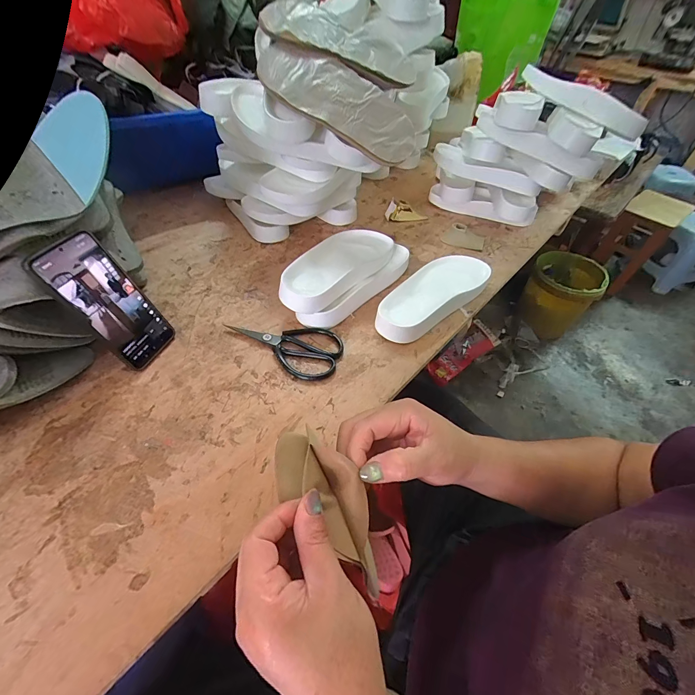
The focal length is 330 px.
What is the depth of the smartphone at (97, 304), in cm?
40.3
